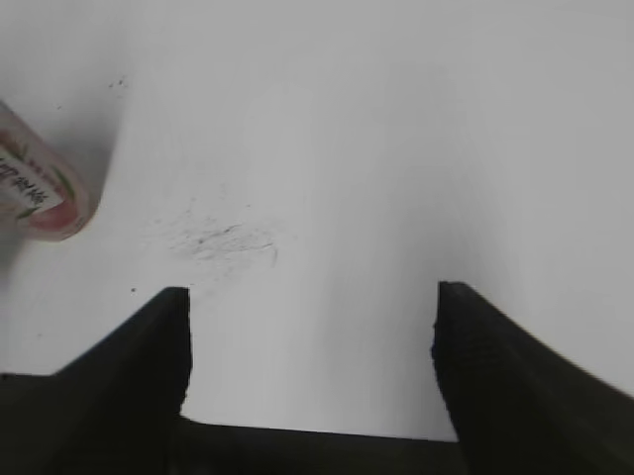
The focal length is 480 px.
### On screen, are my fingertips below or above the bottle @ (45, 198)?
Below.

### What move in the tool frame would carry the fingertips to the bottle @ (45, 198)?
18.4cm left, 5.5cm down, 22.3cm forward.

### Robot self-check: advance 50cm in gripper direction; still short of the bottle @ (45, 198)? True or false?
False.

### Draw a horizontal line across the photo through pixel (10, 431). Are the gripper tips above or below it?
Above.

